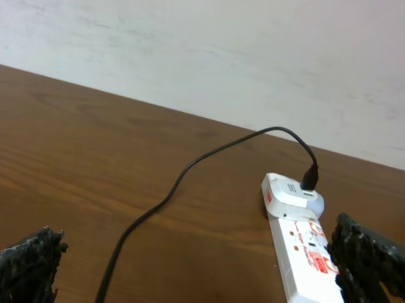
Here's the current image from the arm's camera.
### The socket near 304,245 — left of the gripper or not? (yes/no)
No

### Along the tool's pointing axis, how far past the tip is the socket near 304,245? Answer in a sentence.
Along the gripper's pointing direction, the socket near 304,245 lies ahead of the fingertips by 16.1 cm.

